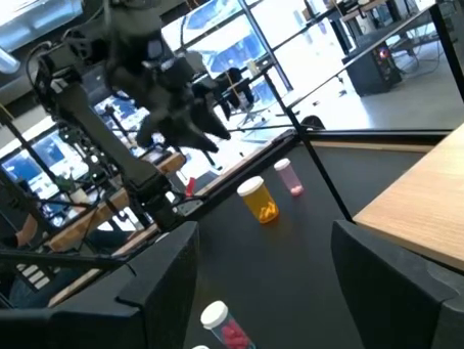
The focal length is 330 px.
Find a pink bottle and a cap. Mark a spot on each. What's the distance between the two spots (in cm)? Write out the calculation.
Pink bottle: pixel (282, 165), depth: about 57.5 cm
Cap: pixel (215, 313), depth: about 31.0 cm
Gap across the image: about 18.0 cm
Depth gap = 57.5 - 31.0 = 26.5 cm
Total distance = sqrt(gap across the image^2 + depth gap^2) = sqrt(18.0^2 + 26.5^2) = 32.0 cm
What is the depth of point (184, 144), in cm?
47.3
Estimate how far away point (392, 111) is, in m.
2.812
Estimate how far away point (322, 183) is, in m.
0.541
